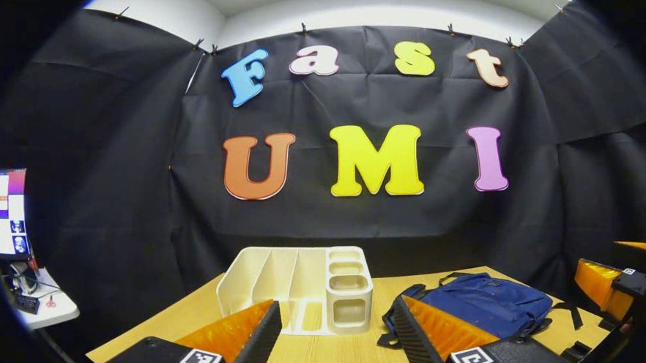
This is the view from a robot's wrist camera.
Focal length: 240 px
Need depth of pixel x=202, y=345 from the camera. 0.065 metres.
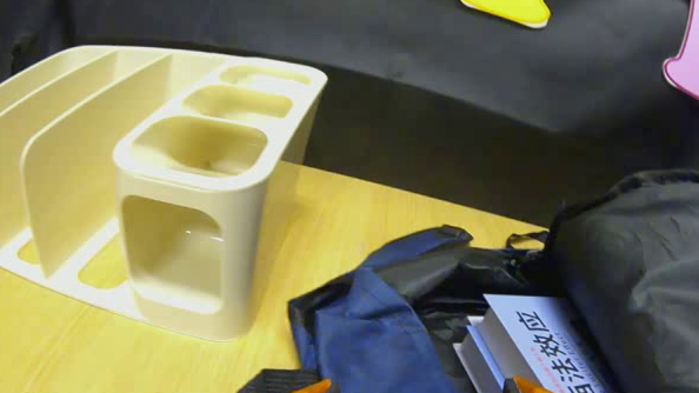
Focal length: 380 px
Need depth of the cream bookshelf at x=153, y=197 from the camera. 0.200 metres.
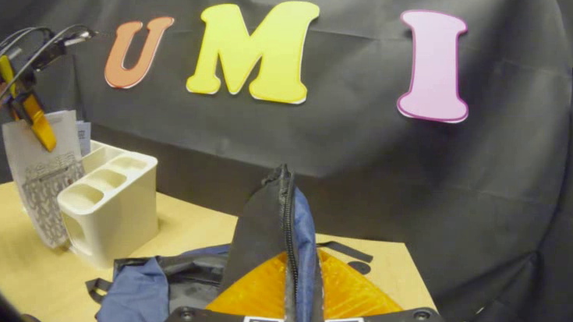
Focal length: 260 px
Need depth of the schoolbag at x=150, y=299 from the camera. 0.289 metres.
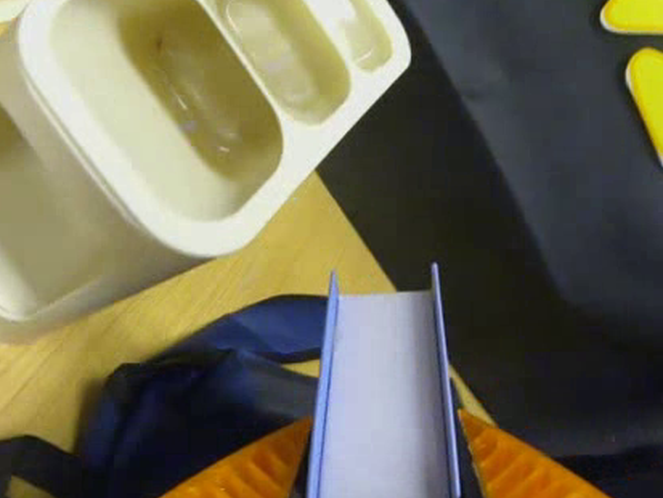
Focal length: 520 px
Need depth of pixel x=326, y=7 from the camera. 0.256 metres.
